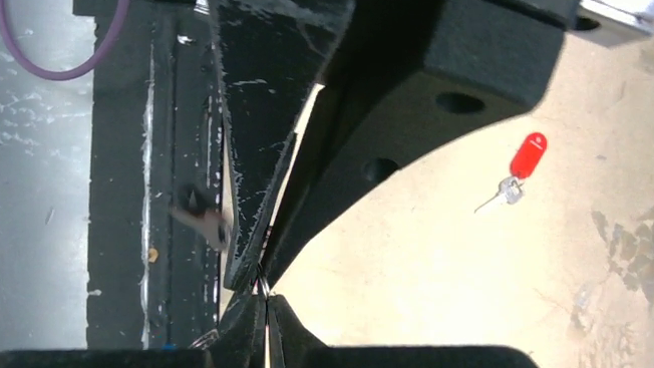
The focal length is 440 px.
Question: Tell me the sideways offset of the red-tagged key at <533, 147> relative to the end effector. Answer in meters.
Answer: Around 0.26 meters to the right.

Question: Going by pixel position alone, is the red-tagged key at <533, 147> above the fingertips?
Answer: Yes.

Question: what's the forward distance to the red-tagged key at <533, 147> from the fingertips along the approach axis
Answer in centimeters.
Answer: Roughly 25 centimeters ahead of the tips.

